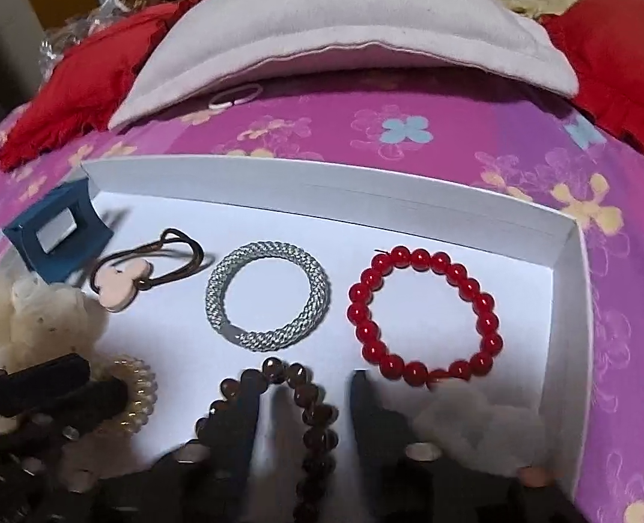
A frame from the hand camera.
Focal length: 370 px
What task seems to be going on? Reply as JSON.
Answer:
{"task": "picking up or placing a dark beaded bracelet in a white box"}
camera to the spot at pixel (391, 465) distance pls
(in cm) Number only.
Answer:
7.2
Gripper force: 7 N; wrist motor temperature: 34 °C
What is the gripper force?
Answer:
The gripper force is 7 N.
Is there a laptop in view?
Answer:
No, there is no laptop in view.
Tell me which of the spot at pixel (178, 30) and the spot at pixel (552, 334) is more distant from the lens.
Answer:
spot at pixel (178, 30)
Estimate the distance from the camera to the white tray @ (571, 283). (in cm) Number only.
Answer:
12.5
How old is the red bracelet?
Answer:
Can't tell from a photo.
